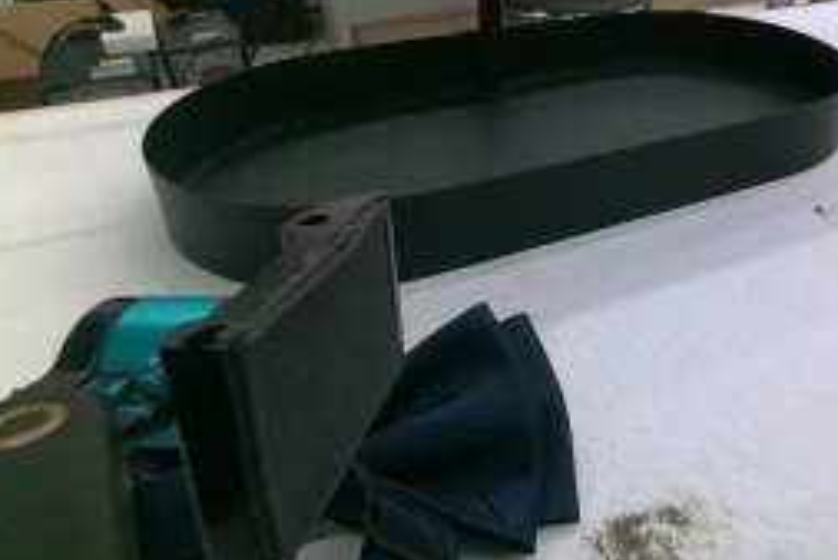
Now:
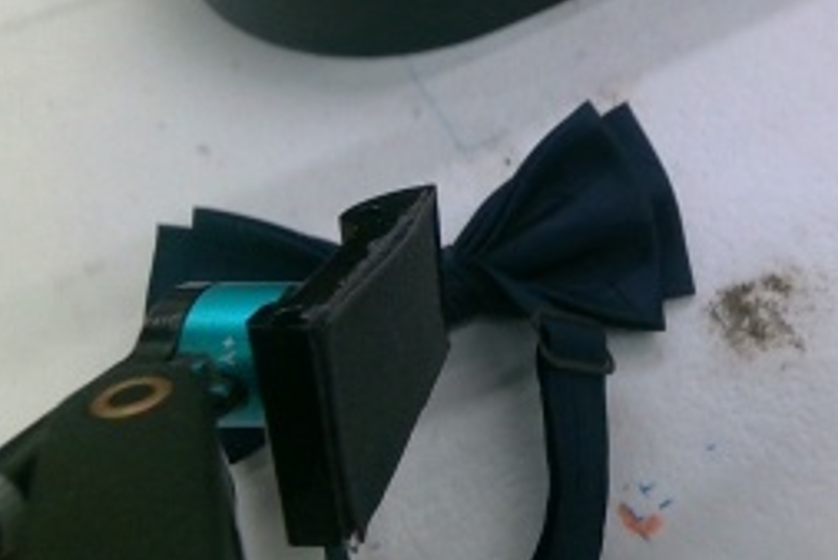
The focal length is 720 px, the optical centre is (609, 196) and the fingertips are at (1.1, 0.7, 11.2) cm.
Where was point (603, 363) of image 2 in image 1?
out of view
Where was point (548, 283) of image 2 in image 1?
[412, 486]
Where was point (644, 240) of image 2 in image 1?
[525, 451]
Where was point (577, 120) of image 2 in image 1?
[470, 318]
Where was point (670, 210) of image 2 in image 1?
[560, 426]
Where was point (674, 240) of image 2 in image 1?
[560, 458]
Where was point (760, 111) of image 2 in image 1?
[674, 351]
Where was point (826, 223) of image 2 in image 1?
[735, 458]
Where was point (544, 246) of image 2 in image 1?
[414, 441]
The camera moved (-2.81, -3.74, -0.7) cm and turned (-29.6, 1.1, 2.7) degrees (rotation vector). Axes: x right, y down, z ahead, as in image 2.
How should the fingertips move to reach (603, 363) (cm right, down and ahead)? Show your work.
Same point in image 1: out of view, so can't triangulate
Estimated depth ≈ 14.5 cm
Right of the camera = (x - centre x) * depth / focal length = (603 - 609) * 14.5 / 720 = -0.1 cm
Down from the camera = (y - centre y) * depth / focal length = (363 - 196) * 14.5 / 720 = 3.4 cm
From the fingertips = (right, down, depth) - fingertips = (-0.1, 3.4, 14.5) - (1.1, 0.7, 11.2) = (-1.2, 2.7, 3.3) cm
If I closed now, would that point be between the fingertips? no
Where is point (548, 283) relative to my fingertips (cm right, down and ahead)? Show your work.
Same point in image 1: (412, 486)
Lens distortion: small
Without the rotation = (412, 486) rotated by (29.6, -1.1, -2.7) degrees = (415, 108)
Shift in y = 108 - 283 = -175 px
Pixels from centre = 108 - 196 = -88 px
Depth = (focal length * move down - pixels from centre * move ahead) / shift = (720 * (-3.74) - (-88) * (-0.7)) / (-175) = (-2692.8 - 61.6) / (-175) = -2754.4 / (-175) = 15.7 cm
Right of the camera = (x - centre x) * depth / focal length = (548 - 609) * 15.7 / 720 = -1.3 cm
Down from the camera = (y - centre y) * depth / focal length = (283 - 196) * 15.7 / 720 = 1.9 cm
From the fingertips = (right, down, depth) - fingertips = (-1.3, 1.9, 15.7) - (1.1, 0.7, 11.2) = (-2.4, 1.2, 4.5) cm
If I closed now, would that point be between the fingertips? no
